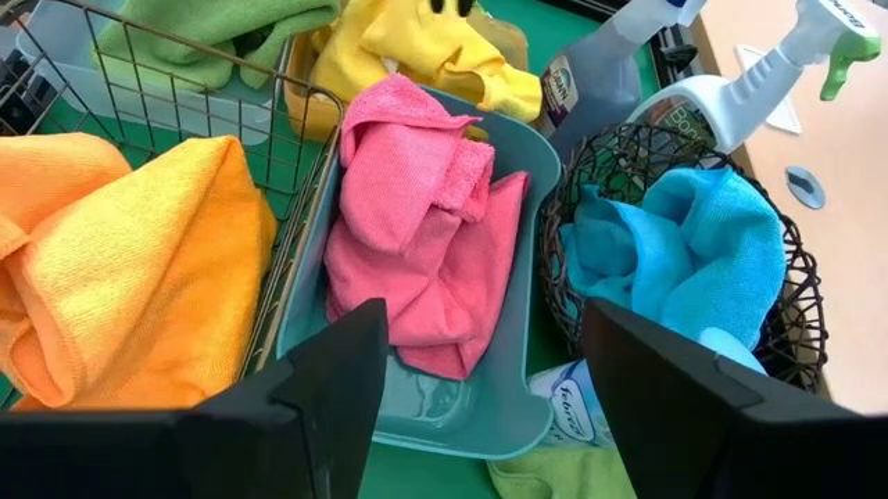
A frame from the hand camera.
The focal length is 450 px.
To close up the packing gap between the gripper and the spray bottle at x=590, y=82, which direction should the spray bottle at x=590, y=82 be pushed, as seen from the camera, left or right?
=> left
Looking through the wrist camera, on which side of the gripper would you not find the spray bottle at x=590, y=82: right or left?
=> left
